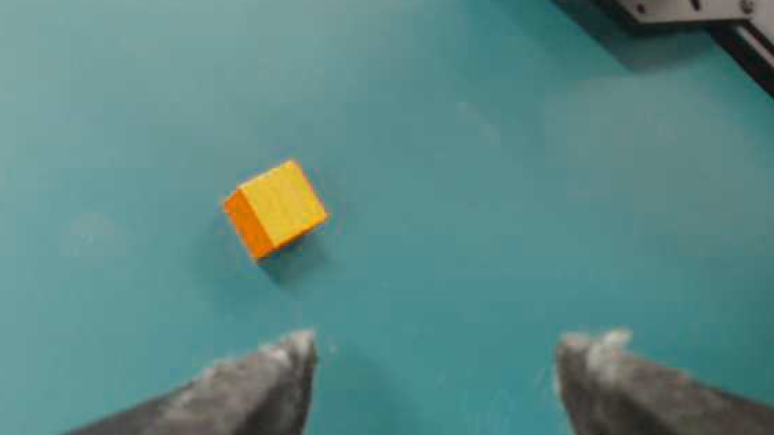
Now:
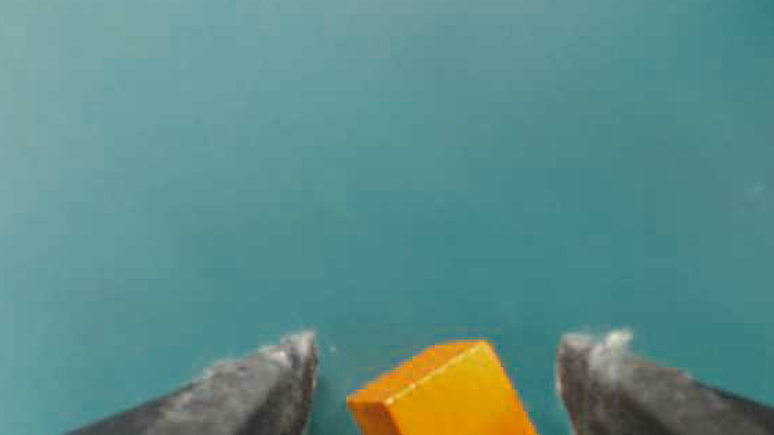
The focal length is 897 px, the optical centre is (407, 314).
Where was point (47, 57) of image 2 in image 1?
[53, 17]
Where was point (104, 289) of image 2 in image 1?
[87, 137]
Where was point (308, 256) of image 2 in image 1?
[197, 125]
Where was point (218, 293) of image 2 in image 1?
[149, 142]
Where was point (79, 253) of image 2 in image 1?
[73, 118]
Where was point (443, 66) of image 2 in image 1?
[270, 28]
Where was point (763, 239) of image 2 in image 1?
[465, 129]
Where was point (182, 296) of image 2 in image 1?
[129, 142]
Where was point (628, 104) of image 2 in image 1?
[379, 52]
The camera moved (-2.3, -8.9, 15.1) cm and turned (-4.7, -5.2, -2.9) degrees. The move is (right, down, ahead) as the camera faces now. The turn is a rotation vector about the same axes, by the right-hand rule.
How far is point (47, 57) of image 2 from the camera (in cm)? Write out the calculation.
In image 1: (53, 17)
Lens distortion: small
With the camera's turn undone = (53, 17) rotated by (4.7, 5.2, 2.9) degrees = (152, -72)
Shift in y = -72 − 57 = -129 px
Pixels from centre = -72 − 314 = -386 px
Depth = (focal length × move down − pixels from centre × move ahead) ÷ shift = (897 × (-8.9) − (-386) × 15.1) ÷ (-129) = (-7983.3 − (-5828.6)) ÷ (-129) = -2154.7 ÷ (-129) = 16.7 cm
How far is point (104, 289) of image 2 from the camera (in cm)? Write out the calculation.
In image 1: (87, 137)
Lens distortion: small
With the camera's turn undone = (87, 137) rotated by (4.7, 5.2, 2.9) degrees = (182, 51)
Shift in y = 51 − 289 = -238 px
Pixels from centre = 51 − 314 = -263 px
Depth = (focal length × move down − pixels from centre × move ahead) ÷ shift = (897 × (-8.9) − (-263) × 15.1) ÷ (-238) = (-7983.3 − (-3971.3)) ÷ (-238) = -4012 ÷ (-238) = 16.9 cm
